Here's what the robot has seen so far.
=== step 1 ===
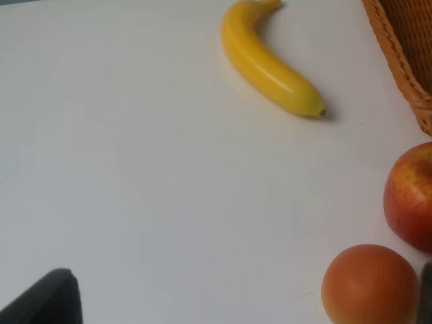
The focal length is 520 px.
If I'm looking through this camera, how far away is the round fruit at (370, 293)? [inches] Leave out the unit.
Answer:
13
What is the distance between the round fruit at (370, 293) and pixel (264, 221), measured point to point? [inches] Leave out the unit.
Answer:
5
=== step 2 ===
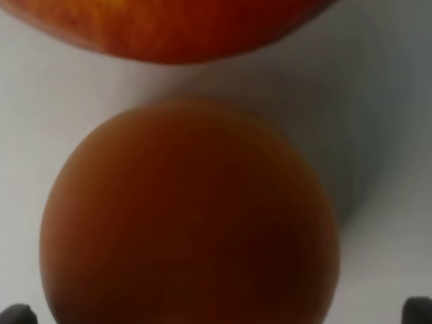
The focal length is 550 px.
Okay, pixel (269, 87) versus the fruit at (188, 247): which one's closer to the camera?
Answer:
fruit at (188, 247)
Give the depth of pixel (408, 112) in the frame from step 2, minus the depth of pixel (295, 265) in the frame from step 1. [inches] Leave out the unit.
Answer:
-10
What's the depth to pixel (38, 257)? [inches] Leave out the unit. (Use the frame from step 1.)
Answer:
17
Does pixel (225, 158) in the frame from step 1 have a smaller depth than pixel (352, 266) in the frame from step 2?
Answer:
no
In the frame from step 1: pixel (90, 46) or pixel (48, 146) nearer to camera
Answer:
pixel (48, 146)
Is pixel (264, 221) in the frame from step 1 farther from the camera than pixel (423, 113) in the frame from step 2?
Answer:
yes
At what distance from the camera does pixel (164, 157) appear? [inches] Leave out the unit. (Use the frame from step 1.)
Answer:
19
